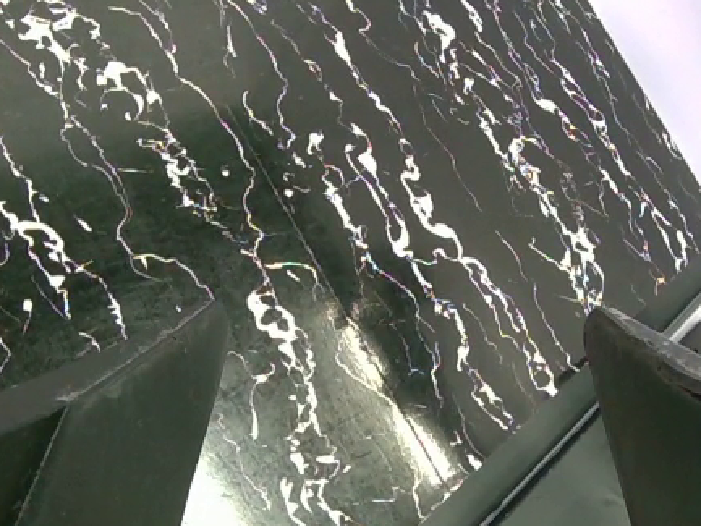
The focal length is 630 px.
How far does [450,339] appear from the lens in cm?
51.0

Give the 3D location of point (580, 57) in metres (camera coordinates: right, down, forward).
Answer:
(0.267, -0.239, 0.701)

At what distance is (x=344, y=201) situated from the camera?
504 millimetres

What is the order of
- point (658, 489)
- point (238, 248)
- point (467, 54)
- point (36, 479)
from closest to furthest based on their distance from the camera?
1. point (36, 479)
2. point (658, 489)
3. point (238, 248)
4. point (467, 54)

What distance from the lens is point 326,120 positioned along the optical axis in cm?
52.1

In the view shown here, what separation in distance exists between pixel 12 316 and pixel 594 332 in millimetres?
348

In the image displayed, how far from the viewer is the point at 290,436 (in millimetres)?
433

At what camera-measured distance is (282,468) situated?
1.391 feet

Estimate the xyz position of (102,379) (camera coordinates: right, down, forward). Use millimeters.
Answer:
(-36, 17, 98)

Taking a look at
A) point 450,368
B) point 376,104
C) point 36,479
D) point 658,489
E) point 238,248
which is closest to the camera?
point 36,479

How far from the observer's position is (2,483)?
74 mm

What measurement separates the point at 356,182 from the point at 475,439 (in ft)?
0.740

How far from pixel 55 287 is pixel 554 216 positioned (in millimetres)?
435

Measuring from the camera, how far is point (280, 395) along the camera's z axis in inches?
17.25

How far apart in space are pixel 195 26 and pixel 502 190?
30.1 cm

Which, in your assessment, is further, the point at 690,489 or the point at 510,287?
the point at 510,287

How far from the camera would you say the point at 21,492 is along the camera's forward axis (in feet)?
0.253

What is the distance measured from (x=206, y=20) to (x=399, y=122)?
17.8 cm

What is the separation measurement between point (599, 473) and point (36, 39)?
21.62 inches

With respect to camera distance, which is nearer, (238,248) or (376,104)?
(238,248)

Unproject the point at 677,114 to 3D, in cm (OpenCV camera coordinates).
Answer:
(41.6, -19.0, 75.8)

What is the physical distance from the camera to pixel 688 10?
2.334 ft
